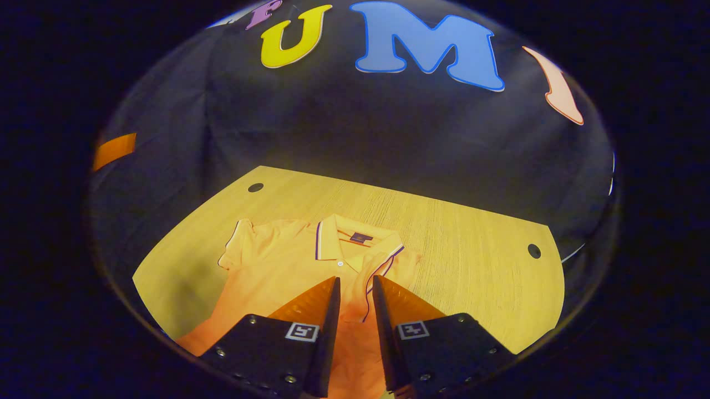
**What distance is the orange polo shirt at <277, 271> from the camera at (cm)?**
27.3

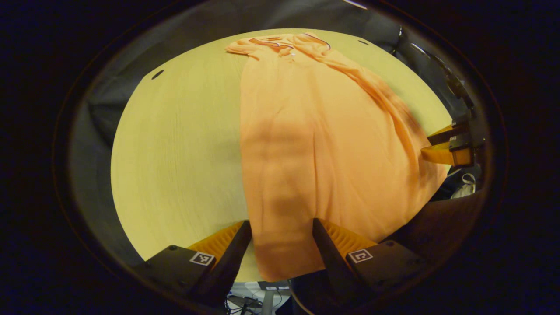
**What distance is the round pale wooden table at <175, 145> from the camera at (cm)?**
15.9

